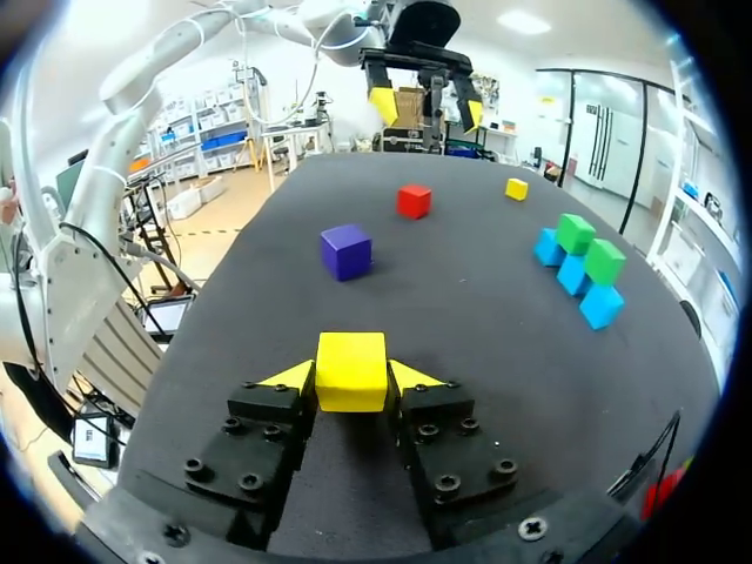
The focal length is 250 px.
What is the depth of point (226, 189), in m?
2.90
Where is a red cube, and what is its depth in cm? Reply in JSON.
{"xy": [414, 199], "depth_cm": 26.9}
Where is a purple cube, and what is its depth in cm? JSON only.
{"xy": [346, 246], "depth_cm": 17.8}
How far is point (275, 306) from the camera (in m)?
0.17
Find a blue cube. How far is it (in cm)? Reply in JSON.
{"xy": [549, 252], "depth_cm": 20.1}
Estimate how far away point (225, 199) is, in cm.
259.6
